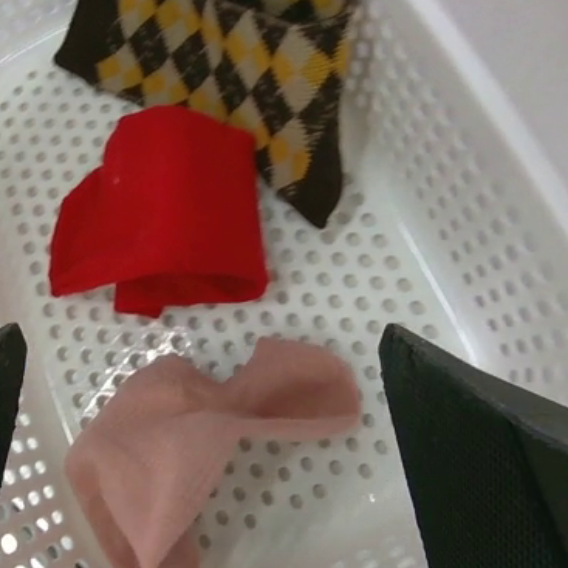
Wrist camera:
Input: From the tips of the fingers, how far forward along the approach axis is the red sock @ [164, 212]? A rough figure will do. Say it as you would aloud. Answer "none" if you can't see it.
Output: Ninety-two millimetres
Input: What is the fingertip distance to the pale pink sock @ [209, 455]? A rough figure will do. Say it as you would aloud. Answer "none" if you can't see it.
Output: Ninety-nine millimetres
